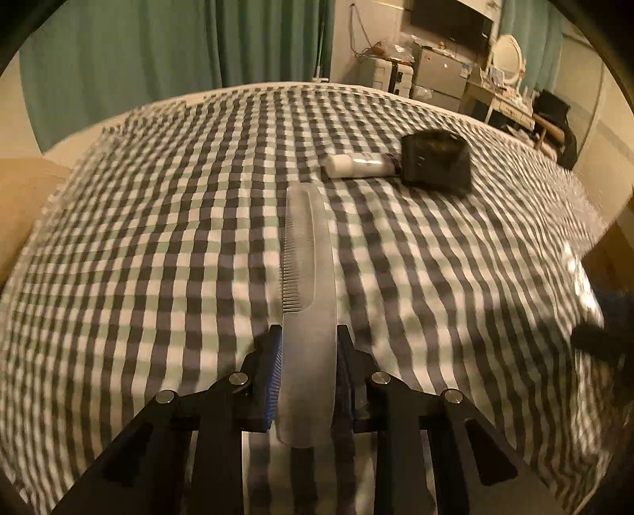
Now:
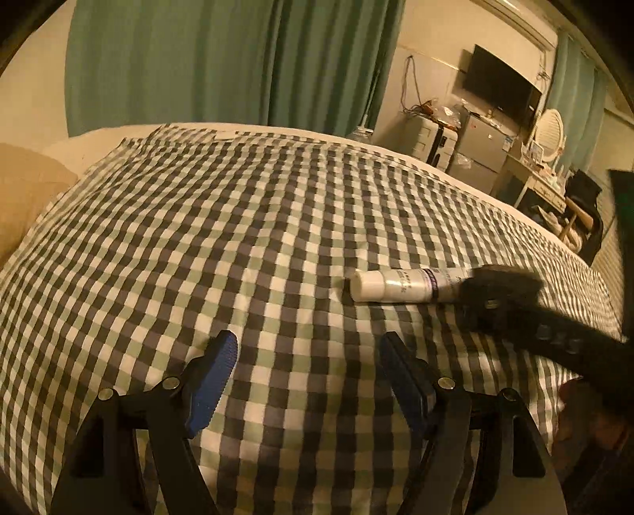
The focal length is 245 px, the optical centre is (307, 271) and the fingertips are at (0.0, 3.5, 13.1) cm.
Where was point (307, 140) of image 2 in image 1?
[268, 89]
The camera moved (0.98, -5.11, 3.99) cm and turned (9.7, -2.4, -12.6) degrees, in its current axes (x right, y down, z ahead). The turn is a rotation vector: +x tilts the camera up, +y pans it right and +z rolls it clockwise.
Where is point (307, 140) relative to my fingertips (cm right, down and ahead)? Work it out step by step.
Same point in image 1: (268, 89)
Lens distortion: too large to triangulate
Depth ≈ 29.3 cm
Right of the camera ≈ 0.1 cm
Down from the camera ≈ -17.4 cm
From the fingertips = (right, down, depth) − fingertips = (0.1, -17.4, 29.3) − (0.0, 3.5, 13.1) = (0.1, -20.9, 16.2) cm
Between the fingers? no
